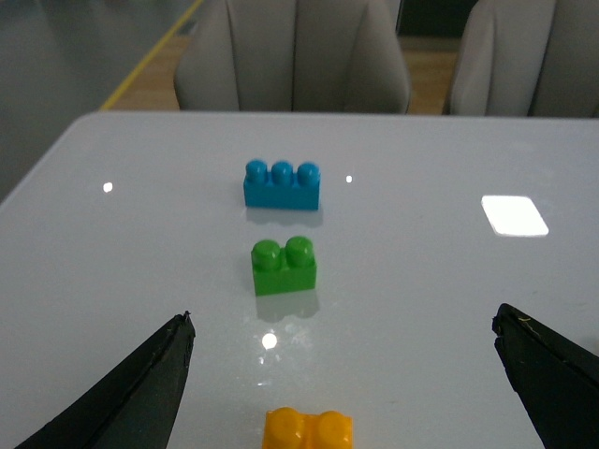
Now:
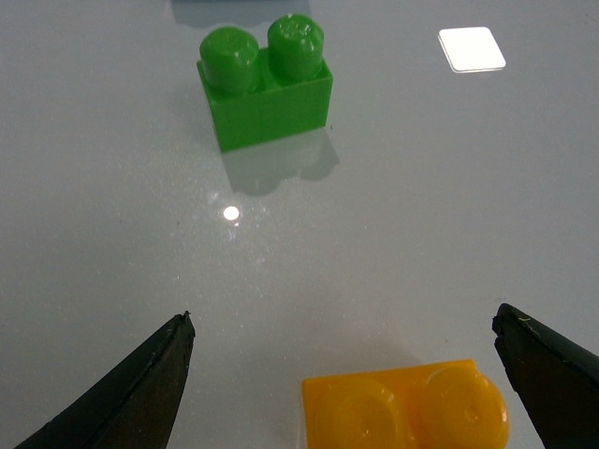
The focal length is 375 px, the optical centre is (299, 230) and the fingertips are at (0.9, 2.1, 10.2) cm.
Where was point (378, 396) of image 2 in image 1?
[294, 416]
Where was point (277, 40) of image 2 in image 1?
[289, 248]
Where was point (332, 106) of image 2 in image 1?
[319, 279]
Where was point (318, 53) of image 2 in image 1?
[310, 254]
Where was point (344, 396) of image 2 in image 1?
[279, 412]
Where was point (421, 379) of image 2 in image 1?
[318, 416]
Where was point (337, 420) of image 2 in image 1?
[273, 421]
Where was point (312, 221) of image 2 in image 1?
[296, 340]
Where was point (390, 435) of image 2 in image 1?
[295, 431]
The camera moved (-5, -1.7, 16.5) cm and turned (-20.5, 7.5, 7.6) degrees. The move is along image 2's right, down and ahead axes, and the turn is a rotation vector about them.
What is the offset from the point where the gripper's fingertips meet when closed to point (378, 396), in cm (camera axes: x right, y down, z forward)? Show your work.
Match in image 1: (294, 416)
Lens distortion: small
With the camera's turn undone = (294, 416) rotated by (20.5, -7.5, -7.6) degrees = (261, 272)
Disparity in y = 272 - 396 = -124 px
Pixels from centre = 272 - 230 = 42 px
Depth = (focal length * move down - pixels from centre * move ahead) / disparity = (375 * (-1.7) - 42 * 16.5) / (-124) = (-637.5 - 693) / (-124) = -1330.5 / (-124) = 10.7 cm
Right of the camera = (x - centre x) * depth / focal length = (378 - 299) * 10.7 / 375 = 2.3 cm
Down from the camera = (y - centre y) * depth / focal length = (396 - 230) * 10.7 / 375 = 4.7 cm
Offset = (right, down, depth) - fingertips = (2.3, 4.7, 10.7) - (0.9, 2.1, 10.2) = (1.4, 2.6, 0.5) cm
Between the fingers? no
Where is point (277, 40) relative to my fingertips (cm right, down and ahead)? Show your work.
Match in image 1: (289, 248)
Lens distortion: small
With the camera's turn undone = (289, 248) rotated by (20.5, -7.5, -7.6) degrees = (231, 114)
Disparity in y = 114 - 40 = 74 px
Pixels from centre = 114 - 230 = -116 px
Depth = (focal length * move down - pixels from centre * move ahead) / disparity = (375 * (-1.7) - (-116) * 16.5) / 74 = (-637.5 - (-1914)) / 74 = 1276.5 / 74 = 17.2 cm
Right of the camera = (x - centre x) * depth / focal length = (277 - 299) * 17.2 / 375 = -1.0 cm
Down from the camera = (y - centre y) * depth / focal length = (40 - 230) * 17.2 / 375 = -8.7 cm
Offset = (right, down, depth) - fingertips = (-1.0, -8.7, 17.2) - (0.9, 2.1, 10.2) = (-1.9, -10.8, 7.0) cm
Between the fingers? no
